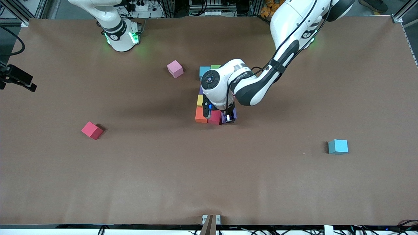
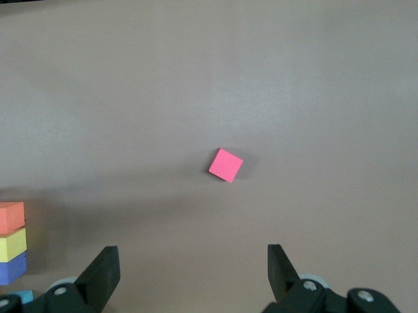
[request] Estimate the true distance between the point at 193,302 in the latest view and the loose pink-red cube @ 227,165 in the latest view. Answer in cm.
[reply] 39 cm
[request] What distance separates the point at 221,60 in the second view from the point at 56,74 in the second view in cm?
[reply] 41 cm
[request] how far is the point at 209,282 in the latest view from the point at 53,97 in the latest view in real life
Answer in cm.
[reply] 62 cm
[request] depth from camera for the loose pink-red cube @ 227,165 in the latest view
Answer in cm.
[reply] 58 cm
